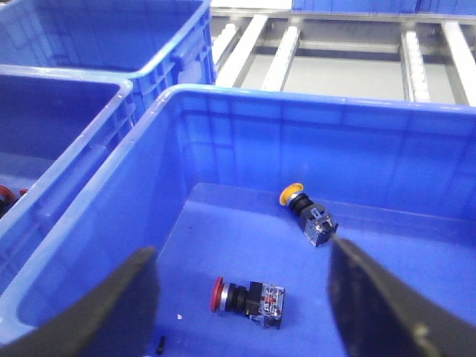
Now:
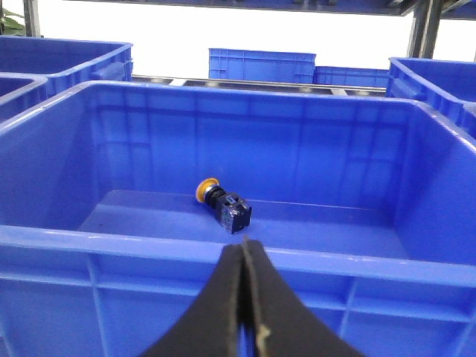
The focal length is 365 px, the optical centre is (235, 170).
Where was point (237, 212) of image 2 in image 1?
[322, 229]
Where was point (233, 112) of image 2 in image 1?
[324, 121]
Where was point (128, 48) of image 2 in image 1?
[207, 6]
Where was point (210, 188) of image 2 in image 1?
[294, 196]
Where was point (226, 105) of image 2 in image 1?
[316, 114]
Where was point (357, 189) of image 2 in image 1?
[462, 202]
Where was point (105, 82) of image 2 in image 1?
[188, 86]
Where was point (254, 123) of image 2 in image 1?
[347, 132]
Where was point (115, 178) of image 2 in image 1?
[200, 173]
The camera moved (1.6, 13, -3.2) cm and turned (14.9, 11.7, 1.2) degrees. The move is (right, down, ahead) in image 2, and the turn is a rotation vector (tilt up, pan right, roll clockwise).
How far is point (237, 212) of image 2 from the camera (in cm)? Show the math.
Match in image 1: (322, 229)
Lens distortion: small
With the camera's turn undone = (322, 229) rotated by (-14.9, -11.7, -1.2) degrees = (252, 329)
Disparity in y = 329 - 212 = 117 px
Pixels from centre = 329 - 170 = 159 px
Depth = (focal length * move down - pixels from centre * move ahead) / disparity = (365 * 13 - 159 * (-3.2)) / 117 = (4745 - (-508.8)) / 117 = 5253.8 / 117 = 44.9 cm
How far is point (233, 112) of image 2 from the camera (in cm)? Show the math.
Match in image 1: (324, 121)
Lens distortion: small
With the camera's turn undone = (324, 121) rotated by (-14.9, -11.7, -1.2) degrees = (247, 216)
Disparity in y = 216 - 112 = 104 px
Pixels from centre = 216 - 170 = 46 px
Depth = (focal length * move down - pixels from centre * move ahead) / disparity = (365 * 13 - 46 * (-3.2)) / 104 = (4745 - (-147.2)) / 104 = 4892.2 / 104 = 47.0 cm
